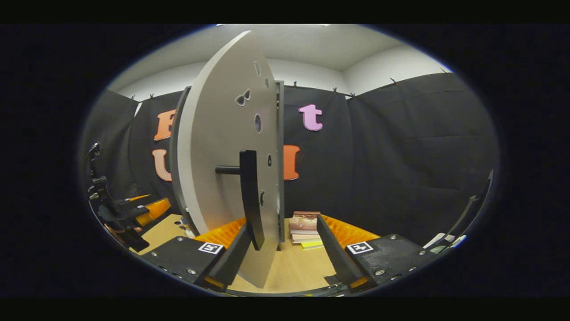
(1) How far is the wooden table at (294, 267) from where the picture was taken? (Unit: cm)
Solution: 43.4 cm
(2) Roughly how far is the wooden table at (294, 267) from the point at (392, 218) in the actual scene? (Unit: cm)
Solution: 69.9 cm
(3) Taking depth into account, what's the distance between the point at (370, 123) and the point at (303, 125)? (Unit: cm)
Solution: 49.7 cm
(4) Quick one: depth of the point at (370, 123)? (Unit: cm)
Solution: 86.6 cm
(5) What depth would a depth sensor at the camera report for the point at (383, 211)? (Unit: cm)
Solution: 73.7 cm
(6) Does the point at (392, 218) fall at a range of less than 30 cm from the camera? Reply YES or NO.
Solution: NO
